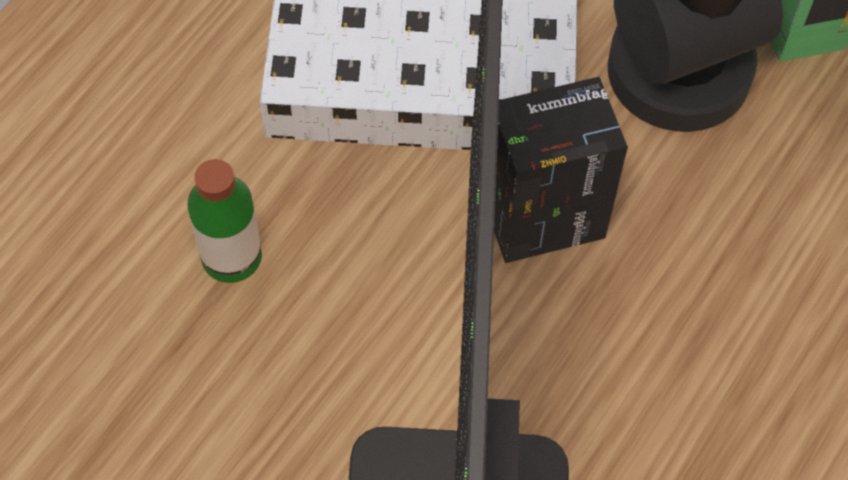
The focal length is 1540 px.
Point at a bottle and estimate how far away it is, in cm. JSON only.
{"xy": [224, 223], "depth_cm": 119.1}
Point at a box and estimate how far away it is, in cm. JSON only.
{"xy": [556, 169], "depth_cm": 116.7}
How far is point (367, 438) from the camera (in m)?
1.202
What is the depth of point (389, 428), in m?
1.207
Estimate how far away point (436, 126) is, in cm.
130.7
